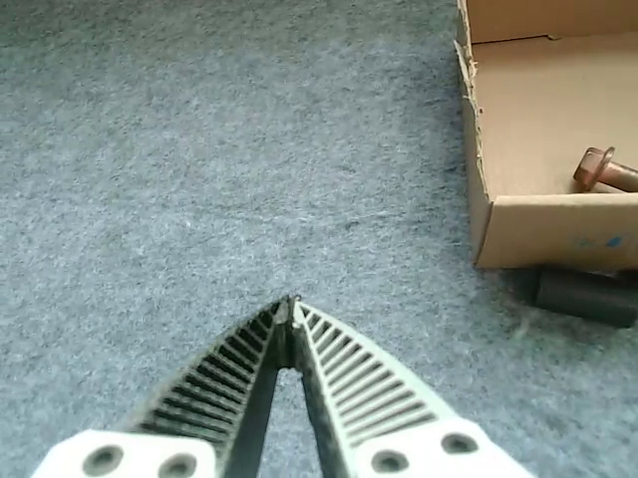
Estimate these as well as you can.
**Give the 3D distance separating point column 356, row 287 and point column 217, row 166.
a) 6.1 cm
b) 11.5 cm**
b) 11.5 cm

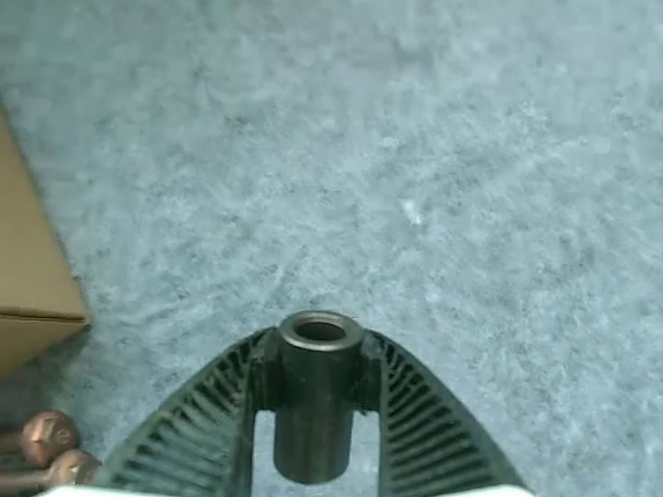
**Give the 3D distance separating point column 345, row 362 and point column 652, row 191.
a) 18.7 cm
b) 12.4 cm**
b) 12.4 cm

